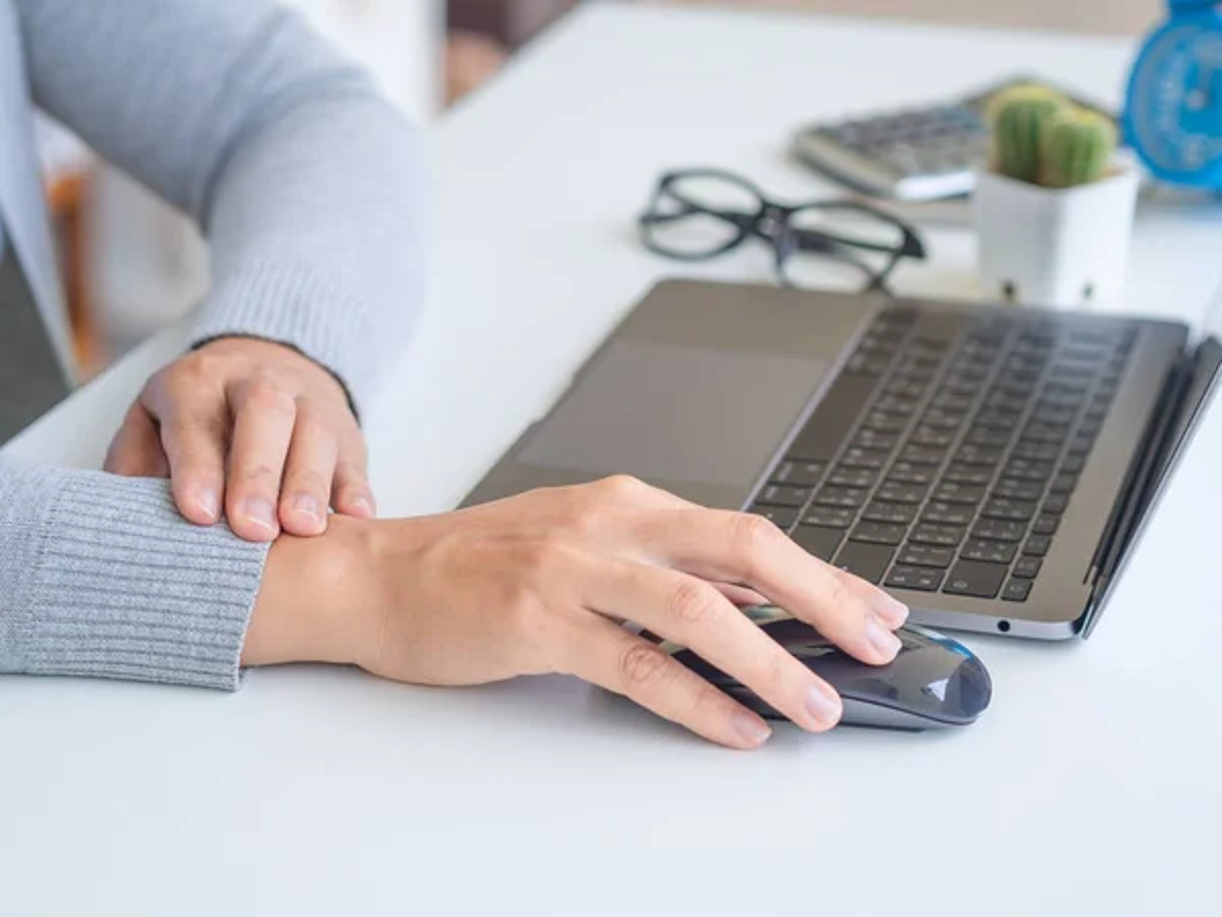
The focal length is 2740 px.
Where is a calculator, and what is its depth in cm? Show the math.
Pixel: (913, 147)
Endpoints: (807, 164), (1113, 115)
Size in the image = √((1113 − 807)² + (164 − 115)²) = 310 px
Actual size ≈ 16.1 cm
Distance = focal length × actual size / size in the image = 2740 × 16.1 / 310 = 142.3 cm
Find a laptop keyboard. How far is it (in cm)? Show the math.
Pixel: (952, 447)
Endpoints: (801, 545), (1135, 333)
Size in the image = √((1135 − 801)² + (545 − 333)²) = 396 px
Actual size ≈ 15.6 cm
Distance = focal length × actual size / size in the image = 2740 × 15.6 / 396 = 107.9 cm
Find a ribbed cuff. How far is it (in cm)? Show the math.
Pixel: (133, 587)
Endpoints: (29, 553), (247, 624)
Size in the image = √((247 − 29)² + (624 − 553)²) = 229 px
Actual size ≈ 8.1 cm
Distance = focal length × actual size / size in the image = 2740 × 8.1 / 229 = 96.9 cm
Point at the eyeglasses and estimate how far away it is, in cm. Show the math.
Pixel: (789, 231)
Endpoints: (648, 206), (923, 257)
Size in the image = √((923 − 648)² + (257 − 206)²) = 280 px
Actual size ≈ 13.7 cm
Distance = focal length × actual size / size in the image = 2740 × 13.7 / 280 = 134.1 cm
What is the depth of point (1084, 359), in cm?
116.4
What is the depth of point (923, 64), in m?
1.620
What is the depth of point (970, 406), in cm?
112.1
